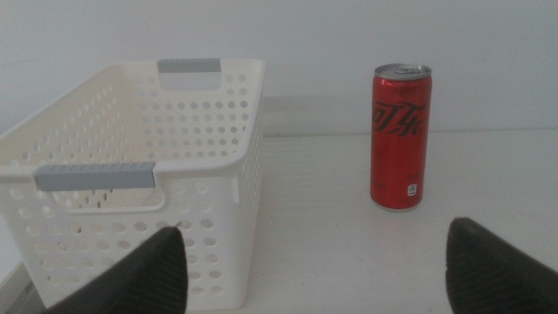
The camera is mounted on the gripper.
Align with the dustbin: left or right?
[A] right
[B] left
Answer: B
Where along the depth axis is the can, counting from the camera?
[A] 268 millimetres
[B] 402 millimetres
Answer: B
What is the remaining forward travel for the fingers to reach the dustbin?
[A] 290 millimetres
[B] 138 millimetres
Answer: B
